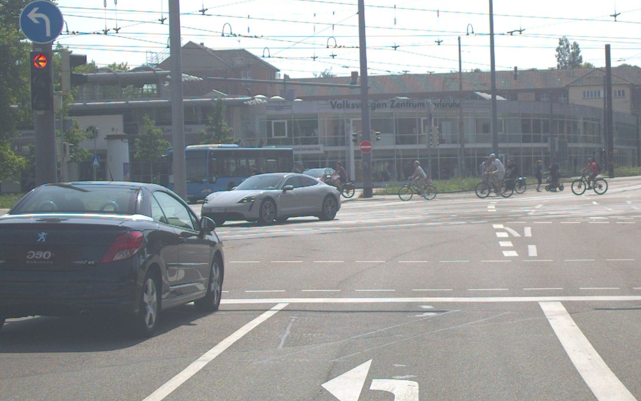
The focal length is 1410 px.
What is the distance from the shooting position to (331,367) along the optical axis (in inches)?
426

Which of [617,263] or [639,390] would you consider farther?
[617,263]

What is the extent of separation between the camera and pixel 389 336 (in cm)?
1268

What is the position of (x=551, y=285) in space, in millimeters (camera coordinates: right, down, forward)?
(3034, 1103, 18530)

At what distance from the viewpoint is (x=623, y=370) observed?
10700mm

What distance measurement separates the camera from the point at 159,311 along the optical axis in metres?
12.6

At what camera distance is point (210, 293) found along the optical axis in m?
14.5

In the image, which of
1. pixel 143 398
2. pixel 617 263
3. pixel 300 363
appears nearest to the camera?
pixel 143 398

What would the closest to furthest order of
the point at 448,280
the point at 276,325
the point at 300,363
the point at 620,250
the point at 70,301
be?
1. the point at 300,363
2. the point at 70,301
3. the point at 276,325
4. the point at 448,280
5. the point at 620,250

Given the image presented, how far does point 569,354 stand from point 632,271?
9.48m

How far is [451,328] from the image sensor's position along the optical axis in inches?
531

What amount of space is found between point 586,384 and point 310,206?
29.6 metres

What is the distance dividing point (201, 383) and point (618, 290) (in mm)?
8939

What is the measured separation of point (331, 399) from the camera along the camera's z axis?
30.6ft

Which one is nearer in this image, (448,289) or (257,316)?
(257,316)

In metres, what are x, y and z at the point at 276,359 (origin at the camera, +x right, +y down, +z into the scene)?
(-0.35, 1.25, 11.21)

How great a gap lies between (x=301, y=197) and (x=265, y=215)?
1.42 m

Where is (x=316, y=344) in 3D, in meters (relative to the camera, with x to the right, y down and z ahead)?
(-0.03, 1.25, 12.43)

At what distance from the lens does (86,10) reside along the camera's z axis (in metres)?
19.8

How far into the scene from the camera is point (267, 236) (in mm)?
31255

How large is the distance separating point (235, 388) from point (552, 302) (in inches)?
278

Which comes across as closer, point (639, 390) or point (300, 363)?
point (639, 390)

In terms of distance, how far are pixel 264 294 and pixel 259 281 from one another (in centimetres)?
194
